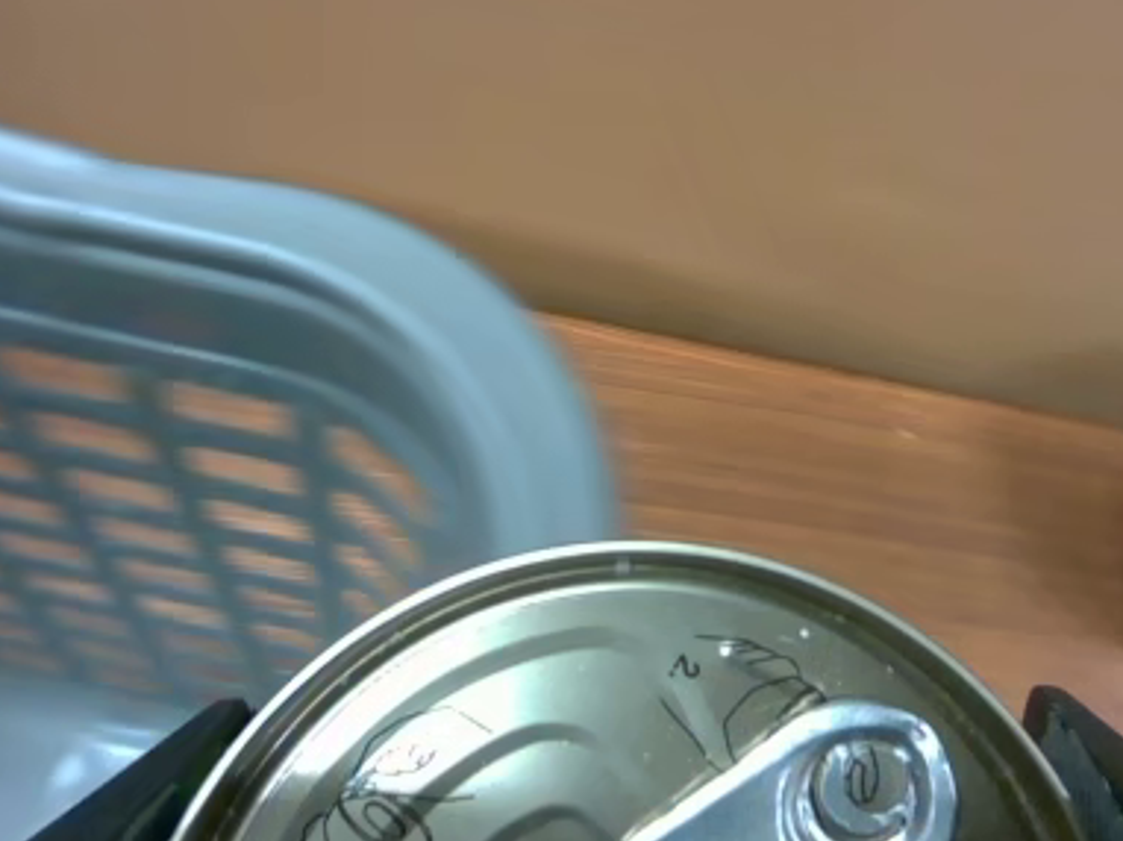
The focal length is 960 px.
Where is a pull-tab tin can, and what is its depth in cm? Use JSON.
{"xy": [633, 739], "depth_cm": 8.0}
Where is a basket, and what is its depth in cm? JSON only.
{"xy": [130, 410], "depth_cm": 19.7}
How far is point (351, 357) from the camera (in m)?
0.169
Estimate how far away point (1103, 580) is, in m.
0.480
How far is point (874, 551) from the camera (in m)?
0.470
